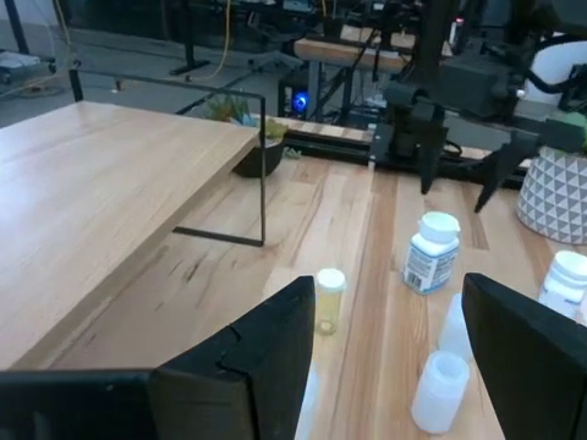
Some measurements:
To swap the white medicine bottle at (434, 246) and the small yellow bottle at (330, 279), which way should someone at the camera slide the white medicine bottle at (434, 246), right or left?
left
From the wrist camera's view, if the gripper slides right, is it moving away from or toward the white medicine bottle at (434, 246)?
toward
